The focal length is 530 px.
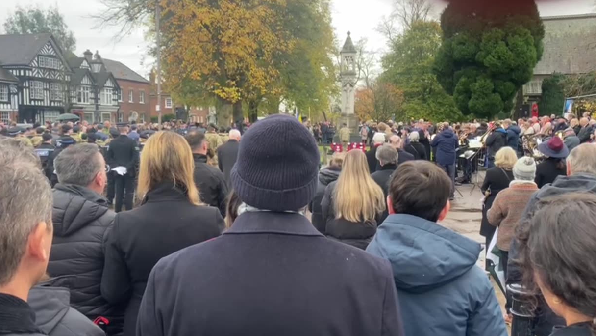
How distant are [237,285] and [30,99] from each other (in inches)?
2486

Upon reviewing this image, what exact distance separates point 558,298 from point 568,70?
3097 mm

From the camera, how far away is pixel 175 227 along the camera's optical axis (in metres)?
2.96

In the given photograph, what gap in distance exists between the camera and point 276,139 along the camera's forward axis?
1593 mm

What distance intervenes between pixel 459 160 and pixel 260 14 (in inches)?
530

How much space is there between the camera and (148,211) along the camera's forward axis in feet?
9.80

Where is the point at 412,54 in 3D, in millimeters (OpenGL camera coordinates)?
(9834, 9664, -45081)

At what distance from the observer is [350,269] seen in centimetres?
154

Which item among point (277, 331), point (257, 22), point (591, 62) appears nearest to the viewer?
point (277, 331)

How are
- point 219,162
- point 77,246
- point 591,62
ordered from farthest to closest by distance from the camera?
1. point 219,162
2. point 591,62
3. point 77,246

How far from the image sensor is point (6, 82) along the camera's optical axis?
53.6m

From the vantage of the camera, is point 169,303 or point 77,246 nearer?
point 169,303

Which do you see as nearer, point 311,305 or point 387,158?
point 311,305

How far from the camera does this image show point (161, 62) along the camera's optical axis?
27753mm

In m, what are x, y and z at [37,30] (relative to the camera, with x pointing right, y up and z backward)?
(-33.56, 17.71, -68.44)

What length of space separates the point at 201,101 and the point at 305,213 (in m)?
27.8

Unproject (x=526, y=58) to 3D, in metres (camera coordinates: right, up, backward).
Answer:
(1.27, 0.61, -2.93)

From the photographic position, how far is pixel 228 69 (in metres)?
26.5

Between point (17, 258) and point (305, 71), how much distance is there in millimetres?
29415

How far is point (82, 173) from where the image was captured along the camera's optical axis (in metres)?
3.25

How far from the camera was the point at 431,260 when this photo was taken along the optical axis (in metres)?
2.24

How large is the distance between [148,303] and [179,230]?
1368 millimetres

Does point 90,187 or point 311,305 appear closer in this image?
point 311,305
